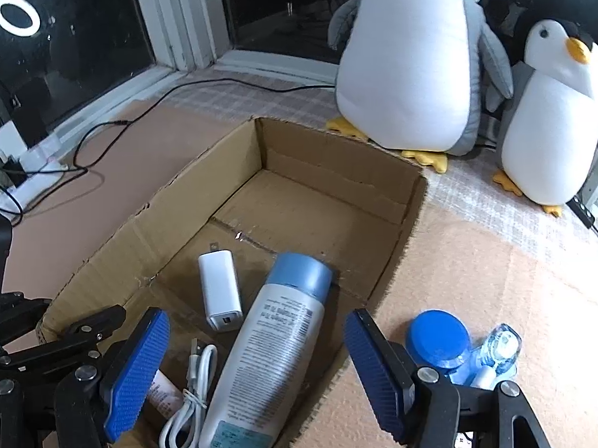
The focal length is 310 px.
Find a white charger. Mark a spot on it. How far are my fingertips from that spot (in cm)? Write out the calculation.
Where the fingertips would meet: at (259, 315), depth: about 12.9 cm
White charger: at (220, 289), depth: about 19.1 cm
Ahead = object depth - fingertip depth = 19.1 - 12.9 = 6.2 cm
Right of the fingertips: about -2.4 cm
Down from the fingertips: about 0.0 cm
Straight-line distance = sqrt(ahead^2 + right^2 + down^2) = sqrt(6.2^2 + (-2.4)^2 + 0.0^2) = 6.6 cm
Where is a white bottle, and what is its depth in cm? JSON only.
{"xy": [264, 363], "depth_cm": 16.1}
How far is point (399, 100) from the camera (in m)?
0.256
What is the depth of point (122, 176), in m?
0.345
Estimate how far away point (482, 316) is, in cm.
18.5
